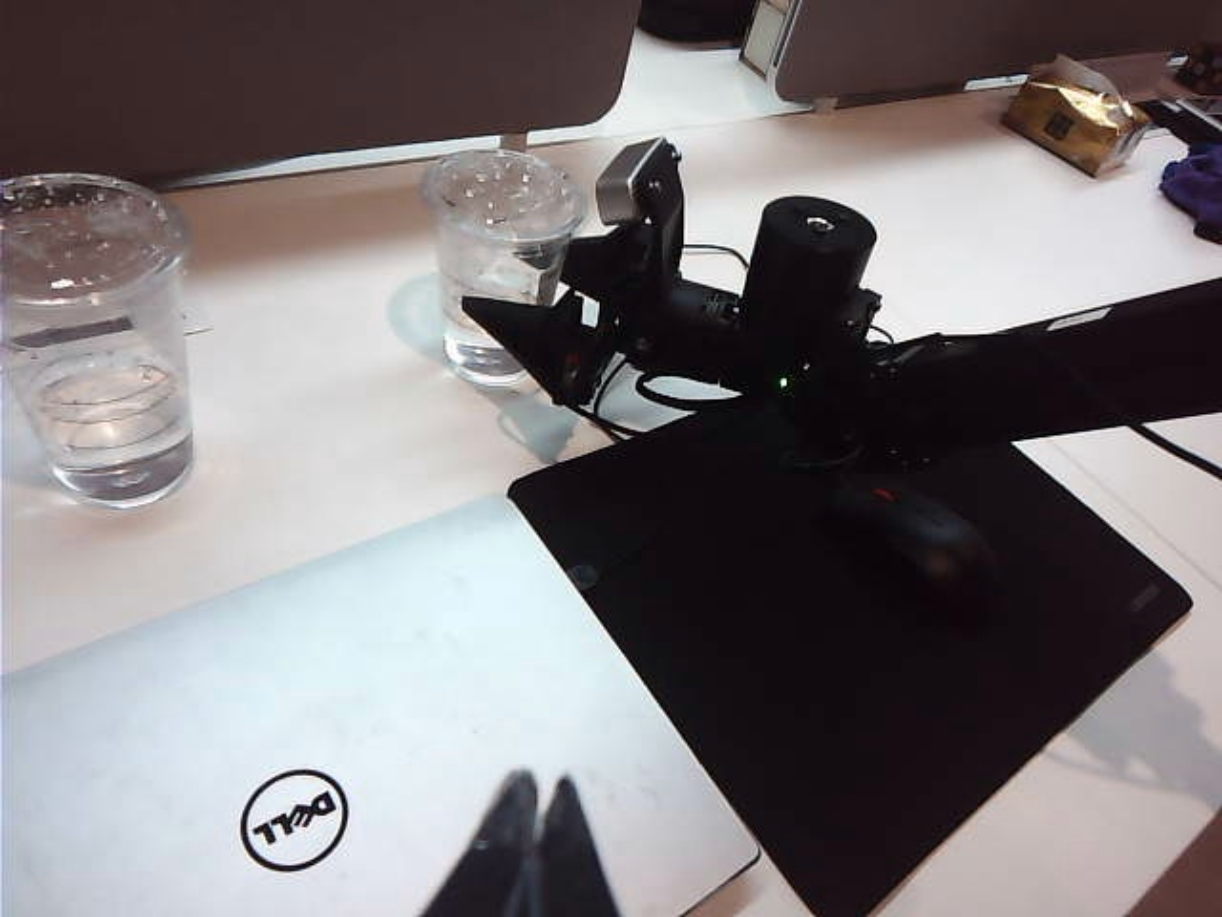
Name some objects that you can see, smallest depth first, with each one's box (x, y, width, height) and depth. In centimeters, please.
1. clear plastic cup: [0, 174, 193, 334], 37.1 cm
2. silver Dell laptop: [2, 499, 756, 418], 37.5 cm
3. black mouse pad: [510, 413, 681, 504], 45.1 cm
4. clear plastic cup: [422, 151, 164, 235], 48.4 cm
5. black computer mouse: [829, 476, 172, 143], 51.6 cm
6. computer monitor: [0, 0, 638, 180], 56.0 cm
7. computer monitor: [768, 0, 454, 101], 90.5 cm
8. gold foil package: [1002, 55, 149, 121], 101.3 cm

